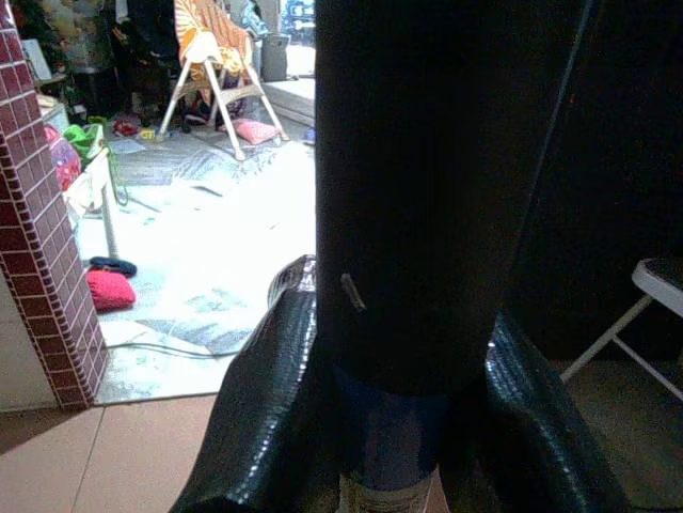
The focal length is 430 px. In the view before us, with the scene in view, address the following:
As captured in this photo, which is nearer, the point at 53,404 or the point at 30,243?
the point at 30,243

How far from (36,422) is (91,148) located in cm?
74.1

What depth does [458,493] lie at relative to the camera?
6.5 centimetres

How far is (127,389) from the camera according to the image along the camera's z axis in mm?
1060

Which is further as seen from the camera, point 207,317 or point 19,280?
point 207,317

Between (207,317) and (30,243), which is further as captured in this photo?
(207,317)

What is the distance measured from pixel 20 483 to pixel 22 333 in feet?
0.950

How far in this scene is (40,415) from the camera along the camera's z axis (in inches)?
38.87

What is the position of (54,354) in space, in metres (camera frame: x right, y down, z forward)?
(-0.608, 0.225, 0.924)

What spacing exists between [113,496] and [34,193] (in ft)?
1.958

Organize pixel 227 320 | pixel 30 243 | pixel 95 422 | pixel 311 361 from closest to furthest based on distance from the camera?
pixel 311 361
pixel 30 243
pixel 95 422
pixel 227 320

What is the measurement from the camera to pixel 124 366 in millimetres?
1124

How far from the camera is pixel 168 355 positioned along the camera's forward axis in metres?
1.165

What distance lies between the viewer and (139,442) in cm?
93.9

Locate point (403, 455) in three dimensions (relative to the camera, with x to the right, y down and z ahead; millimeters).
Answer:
(10, 32, 68)

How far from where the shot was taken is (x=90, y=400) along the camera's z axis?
1.006m

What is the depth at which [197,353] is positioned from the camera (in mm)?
1175

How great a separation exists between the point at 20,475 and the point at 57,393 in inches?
6.52

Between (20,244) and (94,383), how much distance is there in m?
0.405

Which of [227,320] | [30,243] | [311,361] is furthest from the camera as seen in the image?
[227,320]

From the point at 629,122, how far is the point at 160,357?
1.225 m

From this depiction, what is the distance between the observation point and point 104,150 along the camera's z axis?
133.1 centimetres

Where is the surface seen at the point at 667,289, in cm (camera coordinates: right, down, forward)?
(63.9, 7.8, 84.0)
